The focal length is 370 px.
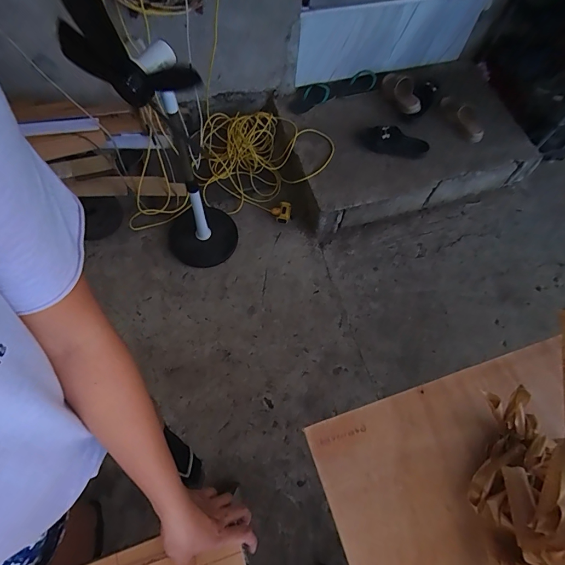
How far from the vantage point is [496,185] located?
1603 mm

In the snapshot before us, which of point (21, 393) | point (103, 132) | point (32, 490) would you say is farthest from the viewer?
point (103, 132)

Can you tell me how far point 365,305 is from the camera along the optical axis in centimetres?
148.5

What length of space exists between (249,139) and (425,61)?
0.872 metres

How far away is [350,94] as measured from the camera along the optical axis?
1.771 m

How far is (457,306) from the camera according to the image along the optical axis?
4.909 feet

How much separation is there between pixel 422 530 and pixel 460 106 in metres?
1.555

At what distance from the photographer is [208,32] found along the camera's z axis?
1.418m

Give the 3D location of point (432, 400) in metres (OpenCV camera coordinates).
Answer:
(0.229, 0.181, 0.566)

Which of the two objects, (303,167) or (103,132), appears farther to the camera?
(303,167)

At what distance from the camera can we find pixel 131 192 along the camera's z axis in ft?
4.252

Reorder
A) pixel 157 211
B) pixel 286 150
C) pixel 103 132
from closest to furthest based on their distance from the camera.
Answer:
pixel 103 132, pixel 157 211, pixel 286 150

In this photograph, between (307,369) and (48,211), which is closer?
(48,211)

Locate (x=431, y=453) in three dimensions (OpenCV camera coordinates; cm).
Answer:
(22.0, 25.2, 54.6)

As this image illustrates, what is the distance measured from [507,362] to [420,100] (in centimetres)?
141.1

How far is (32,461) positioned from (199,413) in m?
1.032

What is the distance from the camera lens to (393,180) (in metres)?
1.445

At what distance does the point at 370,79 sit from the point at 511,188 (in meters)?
0.814

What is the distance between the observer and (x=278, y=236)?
1.583 m

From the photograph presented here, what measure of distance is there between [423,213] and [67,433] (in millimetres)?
1575

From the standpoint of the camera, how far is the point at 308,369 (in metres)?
1.357

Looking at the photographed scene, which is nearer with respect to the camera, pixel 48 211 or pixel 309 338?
pixel 48 211

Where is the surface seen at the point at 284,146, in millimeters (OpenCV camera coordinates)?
(11, -611, 1667)
